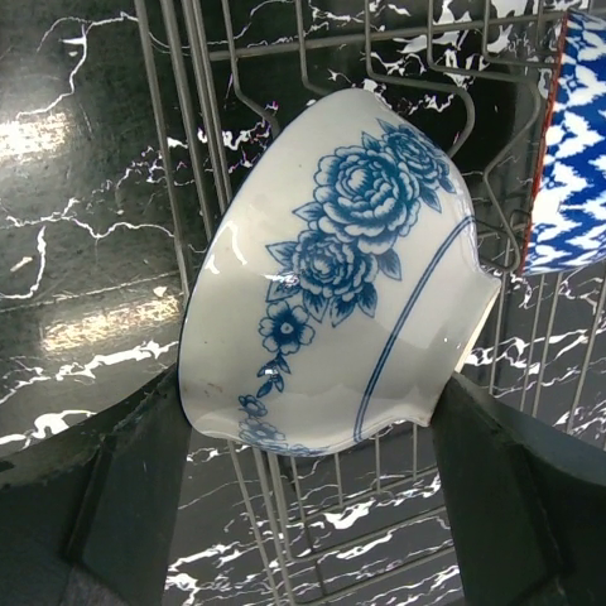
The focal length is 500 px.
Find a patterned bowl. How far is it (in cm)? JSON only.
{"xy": [342, 299], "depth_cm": 10.8}
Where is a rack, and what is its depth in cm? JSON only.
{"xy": [285, 511], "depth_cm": 38.0}
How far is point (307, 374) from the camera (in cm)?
11.3
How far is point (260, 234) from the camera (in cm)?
10.7
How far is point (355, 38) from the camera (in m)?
0.23
